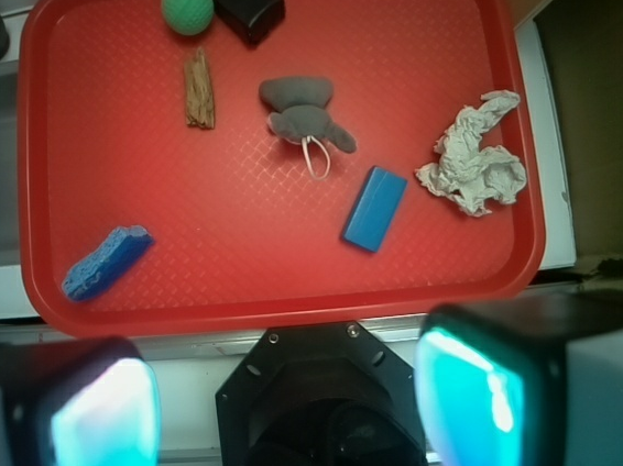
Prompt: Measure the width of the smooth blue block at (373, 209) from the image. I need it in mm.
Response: 31 millimetres.

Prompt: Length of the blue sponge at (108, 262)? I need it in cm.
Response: 7.9 centimetres.

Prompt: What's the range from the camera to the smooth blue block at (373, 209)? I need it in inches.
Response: 10.6 inches.

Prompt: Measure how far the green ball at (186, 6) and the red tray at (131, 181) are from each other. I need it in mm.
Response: 140 millimetres.

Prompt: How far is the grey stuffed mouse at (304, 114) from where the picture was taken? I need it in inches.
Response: 9.8 inches.

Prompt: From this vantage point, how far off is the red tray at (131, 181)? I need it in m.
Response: 0.284 metres.

